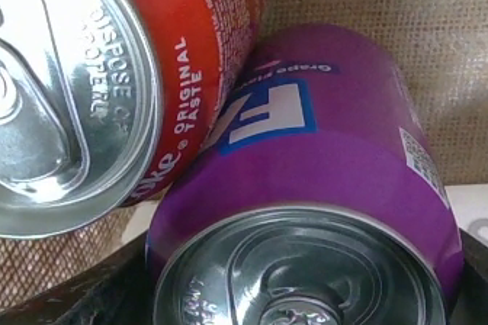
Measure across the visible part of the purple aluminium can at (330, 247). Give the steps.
Actual span: about 5.3 cm
Edge pixels: (194, 165), (446, 318)
Span in pixels = sqrt((446 - 194)^2 + (318 - 165)^2) = 295 px
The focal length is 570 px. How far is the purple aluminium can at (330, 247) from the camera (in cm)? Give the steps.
Distance from the camera = focal length * actual span / span in pixels = 570 * 5.3 / 295 = 10.2 cm
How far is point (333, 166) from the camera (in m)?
0.10
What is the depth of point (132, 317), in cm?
10.2
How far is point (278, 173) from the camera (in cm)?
9.7
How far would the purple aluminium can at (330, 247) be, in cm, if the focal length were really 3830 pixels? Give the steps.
Distance from the camera = focal length * actual span / span in pixels = 3830 * 5.3 / 295 = 68.8 cm
